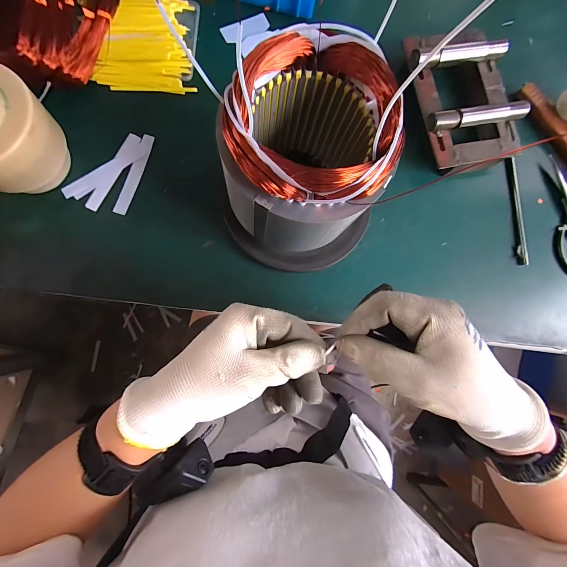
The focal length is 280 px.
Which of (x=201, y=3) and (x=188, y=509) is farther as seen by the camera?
(x=201, y=3)

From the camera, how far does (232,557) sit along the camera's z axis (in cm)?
18.4

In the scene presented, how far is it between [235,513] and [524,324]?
43.1cm

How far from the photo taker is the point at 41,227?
0.344 m

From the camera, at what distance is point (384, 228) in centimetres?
38.9

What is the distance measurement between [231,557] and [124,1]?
0.612m

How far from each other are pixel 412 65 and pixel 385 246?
25.0cm

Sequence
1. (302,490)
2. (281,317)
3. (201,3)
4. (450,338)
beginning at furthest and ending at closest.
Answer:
(201,3), (302,490), (281,317), (450,338)

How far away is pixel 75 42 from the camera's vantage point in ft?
1.142

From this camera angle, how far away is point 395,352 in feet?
0.613

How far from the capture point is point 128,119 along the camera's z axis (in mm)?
391

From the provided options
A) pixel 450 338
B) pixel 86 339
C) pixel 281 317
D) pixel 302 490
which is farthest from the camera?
pixel 86 339

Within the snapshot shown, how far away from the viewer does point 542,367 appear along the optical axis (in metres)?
1.100

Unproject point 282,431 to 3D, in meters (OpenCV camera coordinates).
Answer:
(-0.002, 0.193, 0.368)

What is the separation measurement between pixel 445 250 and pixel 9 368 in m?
1.064

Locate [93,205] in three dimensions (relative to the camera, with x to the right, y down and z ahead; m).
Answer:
(-0.237, -0.097, 0.351)

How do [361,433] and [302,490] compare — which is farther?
[361,433]

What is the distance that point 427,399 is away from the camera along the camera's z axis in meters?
0.176

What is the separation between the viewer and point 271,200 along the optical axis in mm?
228

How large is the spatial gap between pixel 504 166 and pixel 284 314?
432mm

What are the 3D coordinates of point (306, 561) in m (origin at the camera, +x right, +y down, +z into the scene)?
(0.015, 0.184, 0.186)

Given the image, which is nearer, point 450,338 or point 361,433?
point 450,338

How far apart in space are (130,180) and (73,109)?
11.8 cm
